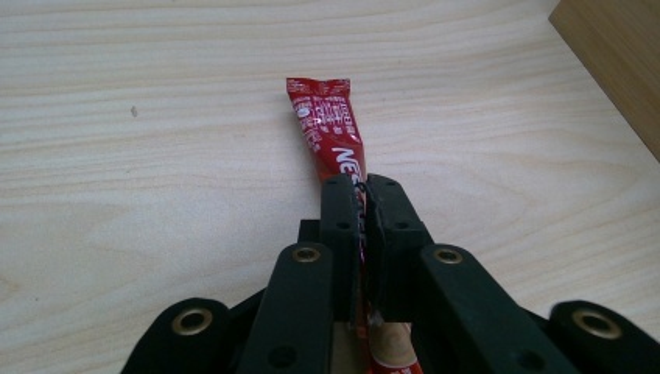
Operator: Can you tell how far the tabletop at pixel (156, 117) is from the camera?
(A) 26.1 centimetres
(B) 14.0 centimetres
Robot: B
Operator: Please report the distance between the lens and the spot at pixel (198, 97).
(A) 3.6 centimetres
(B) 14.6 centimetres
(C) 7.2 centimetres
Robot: B
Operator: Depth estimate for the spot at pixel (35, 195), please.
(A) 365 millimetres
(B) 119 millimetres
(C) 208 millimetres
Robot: B
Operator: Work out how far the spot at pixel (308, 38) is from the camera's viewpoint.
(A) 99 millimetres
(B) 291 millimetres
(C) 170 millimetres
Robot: C
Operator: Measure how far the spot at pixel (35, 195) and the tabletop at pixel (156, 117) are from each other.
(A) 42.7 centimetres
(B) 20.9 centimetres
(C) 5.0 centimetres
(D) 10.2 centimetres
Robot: C
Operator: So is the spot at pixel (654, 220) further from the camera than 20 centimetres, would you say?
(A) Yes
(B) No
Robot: B
